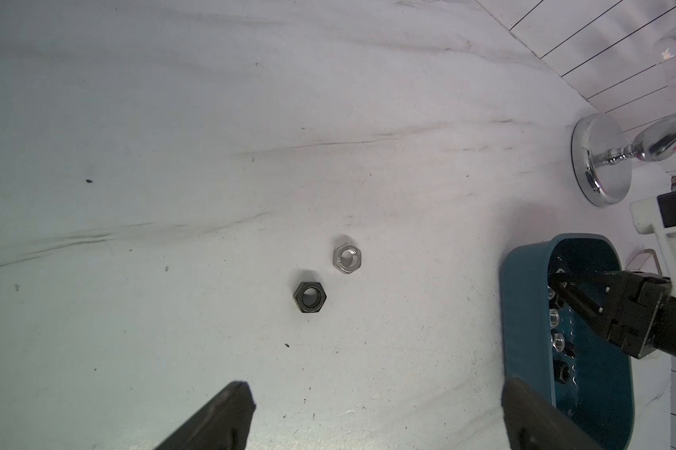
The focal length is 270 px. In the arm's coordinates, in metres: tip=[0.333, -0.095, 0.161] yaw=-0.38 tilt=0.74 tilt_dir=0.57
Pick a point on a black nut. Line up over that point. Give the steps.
Black nut: pixel (309, 301)
Where the gripper would land: (285, 321)
Offset right in the picture ≈ 0.019 m
Offset up in the picture ≈ 0.014 m
Picture right, in the arm's axes = (cos(yaw), sin(yaw)) = (cos(-0.38), sin(-0.38)) = (0.929, -0.371)
Picture up, in the arm's axes = (-sin(yaw), cos(yaw)) = (0.371, 0.929)
Move = offset right × picture right + offset up × picture up = 0.019 × (0.929, -0.371) + 0.014 × (0.371, 0.929) = (0.023, 0.006) m
Goal = tip + move = (0.333, -0.095) + (0.023, 0.006) = (0.356, -0.089) m
Distance to move = √(0.023² + 0.006²) = 0.024 m
Lined up before moving (within 0.02 m)? 0.024 ≥ 0.02, so no
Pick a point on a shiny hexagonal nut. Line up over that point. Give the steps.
Shiny hexagonal nut: pixel (346, 260)
Where the gripper would land: (285, 321)
Offset right in the picture ≈ 0.053 m
Offset up in the picture ≈ 0.047 m
Picture right, in the arm's axes = (cos(yaw), sin(yaw)) = (cos(-0.38), sin(-0.38)) = (0.929, -0.371)
Picture up, in the arm's axes = (-sin(yaw), cos(yaw)) = (0.371, 0.929)
Move = offset right × picture right + offset up × picture up = 0.053 × (0.929, -0.371) + 0.047 × (0.371, 0.929) = (0.067, 0.024) m
Goal = tip + move = (0.333, -0.095) + (0.067, 0.024) = (0.400, -0.071) m
Distance to move = √(0.067² + 0.024²) = 0.071 m
Lined up before moving (within 0.02 m)? 0.071 ≥ 0.02, so no
